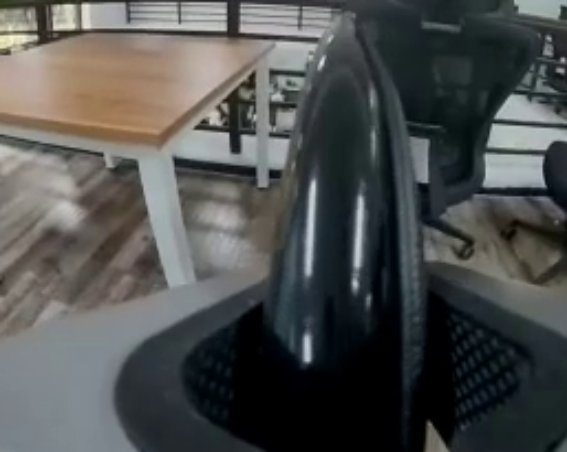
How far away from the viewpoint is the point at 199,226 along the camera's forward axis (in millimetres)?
1565

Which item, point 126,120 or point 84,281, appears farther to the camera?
point 84,281

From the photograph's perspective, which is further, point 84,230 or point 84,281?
point 84,230

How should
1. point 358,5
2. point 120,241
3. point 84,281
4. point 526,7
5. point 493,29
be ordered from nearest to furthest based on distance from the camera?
point 493,29 < point 358,5 < point 84,281 < point 120,241 < point 526,7

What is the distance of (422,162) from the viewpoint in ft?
3.092

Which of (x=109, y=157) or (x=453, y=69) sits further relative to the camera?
(x=109, y=157)

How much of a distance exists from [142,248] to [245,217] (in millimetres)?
474

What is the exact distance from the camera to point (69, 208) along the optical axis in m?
1.617

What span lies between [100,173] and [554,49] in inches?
154.01

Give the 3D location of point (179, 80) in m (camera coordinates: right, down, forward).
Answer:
(-0.286, -0.364, 0.818)

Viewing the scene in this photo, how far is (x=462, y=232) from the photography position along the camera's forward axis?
4.333 ft

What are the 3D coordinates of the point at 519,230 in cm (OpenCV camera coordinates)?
(113.0, 9.5, 143.0)

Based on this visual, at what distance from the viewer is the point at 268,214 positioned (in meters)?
1.627

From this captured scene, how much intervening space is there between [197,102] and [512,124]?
5.645ft

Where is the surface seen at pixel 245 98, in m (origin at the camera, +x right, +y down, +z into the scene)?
(-0.224, -0.687, 1.755)

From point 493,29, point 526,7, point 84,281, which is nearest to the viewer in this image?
point 493,29

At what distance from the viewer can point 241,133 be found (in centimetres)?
186.7

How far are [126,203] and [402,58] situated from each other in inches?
57.78

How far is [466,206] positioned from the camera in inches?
64.22

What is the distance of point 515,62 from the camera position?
0.622 meters

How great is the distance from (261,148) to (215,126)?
1.358ft

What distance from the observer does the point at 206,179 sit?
185.3 centimetres

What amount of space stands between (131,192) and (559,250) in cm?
211.9
